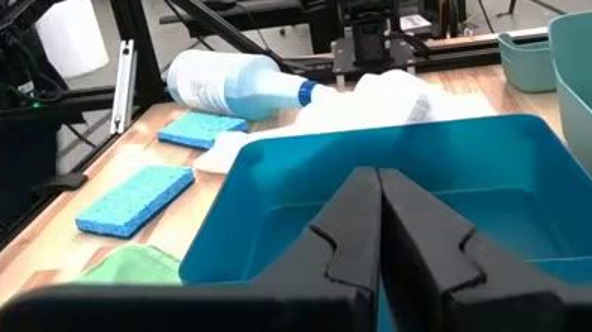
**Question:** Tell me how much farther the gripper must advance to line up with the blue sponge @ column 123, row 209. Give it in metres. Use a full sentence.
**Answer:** Along the tool axis, the blue sponge @ column 123, row 209 sits beyond the tool tip by 0.294m.

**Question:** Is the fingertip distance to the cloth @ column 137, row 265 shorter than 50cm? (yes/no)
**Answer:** yes

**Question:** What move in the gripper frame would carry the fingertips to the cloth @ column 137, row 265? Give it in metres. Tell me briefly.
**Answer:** Move 0.165m left, 0.199m down and 0.219m forward.

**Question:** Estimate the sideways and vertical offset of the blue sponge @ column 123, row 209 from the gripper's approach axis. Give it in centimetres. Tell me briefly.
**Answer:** Move 20.5cm left and 19.6cm down.

